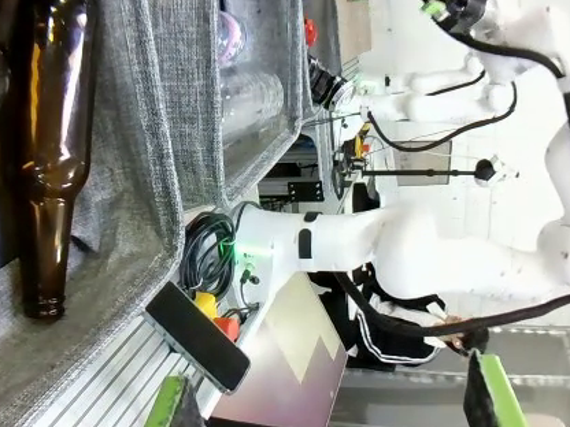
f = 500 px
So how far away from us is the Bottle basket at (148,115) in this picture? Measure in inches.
11.8
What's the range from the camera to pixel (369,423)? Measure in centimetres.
331.9
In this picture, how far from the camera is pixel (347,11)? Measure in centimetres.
194.6
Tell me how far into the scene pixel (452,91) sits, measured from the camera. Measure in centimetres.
179.0
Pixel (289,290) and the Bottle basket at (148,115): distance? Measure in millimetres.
910
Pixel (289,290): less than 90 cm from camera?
no
